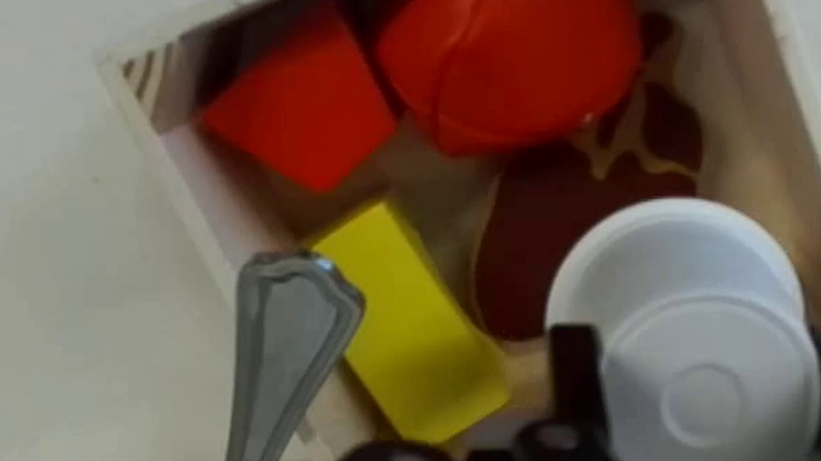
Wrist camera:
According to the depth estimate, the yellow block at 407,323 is 9.7 in from the camera.
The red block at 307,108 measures 1.3 in across.
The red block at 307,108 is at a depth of 8.7 in.
